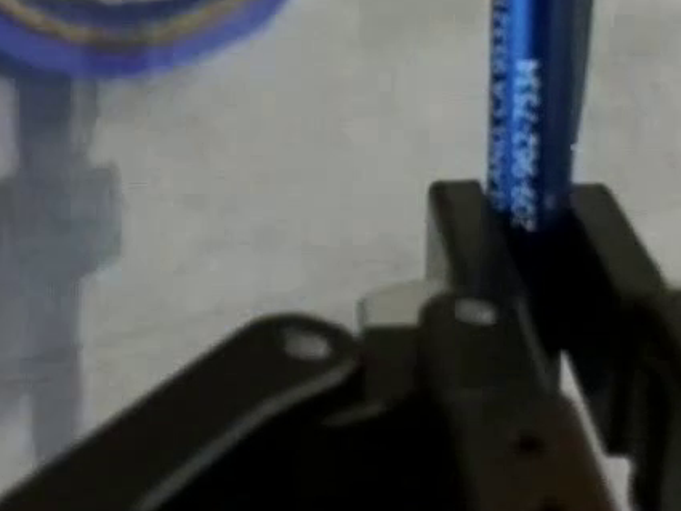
Q1. What's farther from the viewpoint: the point at <71, 343> or the point at <236, 26>?
A1. the point at <71, 343>

Q2. What's farther from the viewpoint: the point at <574, 44> or the point at <447, 418>?
A2. the point at <574, 44>

Q3. What's farther from the viewpoint: the point at <226, 162> or the point at <7, 60>?
A3. the point at <226, 162>

